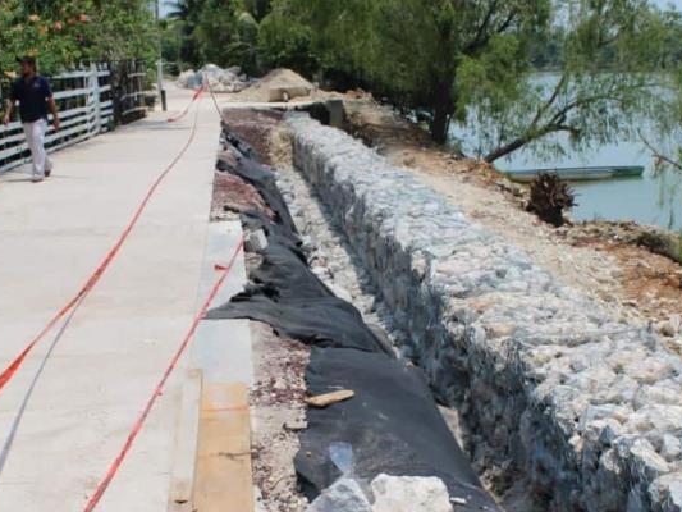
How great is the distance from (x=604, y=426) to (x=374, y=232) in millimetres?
6438

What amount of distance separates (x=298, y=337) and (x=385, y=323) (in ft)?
8.81

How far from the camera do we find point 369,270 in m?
11.3

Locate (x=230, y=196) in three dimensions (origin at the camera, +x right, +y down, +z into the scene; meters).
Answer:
(-1.40, -0.76, 13.02)

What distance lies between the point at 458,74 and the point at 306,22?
5440 mm

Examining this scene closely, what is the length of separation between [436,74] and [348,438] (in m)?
21.4

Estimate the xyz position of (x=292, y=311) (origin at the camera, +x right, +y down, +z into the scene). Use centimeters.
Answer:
(-35, 40, 742)

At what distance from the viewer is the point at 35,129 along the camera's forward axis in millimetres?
14369

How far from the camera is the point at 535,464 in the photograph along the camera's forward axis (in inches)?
209

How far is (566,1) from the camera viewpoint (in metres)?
24.0

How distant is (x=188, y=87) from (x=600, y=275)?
43.9 metres

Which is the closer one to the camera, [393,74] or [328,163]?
[328,163]

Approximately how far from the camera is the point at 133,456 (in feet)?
16.3

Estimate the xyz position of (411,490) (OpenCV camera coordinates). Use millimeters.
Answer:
(288, 962, 4186)

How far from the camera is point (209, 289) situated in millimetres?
8196

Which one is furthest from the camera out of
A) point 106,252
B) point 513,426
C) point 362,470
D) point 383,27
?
point 383,27

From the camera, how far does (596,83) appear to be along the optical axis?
23.7 metres

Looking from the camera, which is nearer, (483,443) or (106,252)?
(483,443)

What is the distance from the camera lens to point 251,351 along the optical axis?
654 centimetres

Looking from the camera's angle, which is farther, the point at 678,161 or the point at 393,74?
the point at 393,74

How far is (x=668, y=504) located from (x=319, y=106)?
27169mm

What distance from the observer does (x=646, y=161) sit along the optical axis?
1965 cm

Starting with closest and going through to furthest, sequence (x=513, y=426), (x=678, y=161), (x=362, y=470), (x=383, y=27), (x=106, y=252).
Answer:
1. (x=362, y=470)
2. (x=513, y=426)
3. (x=106, y=252)
4. (x=678, y=161)
5. (x=383, y=27)
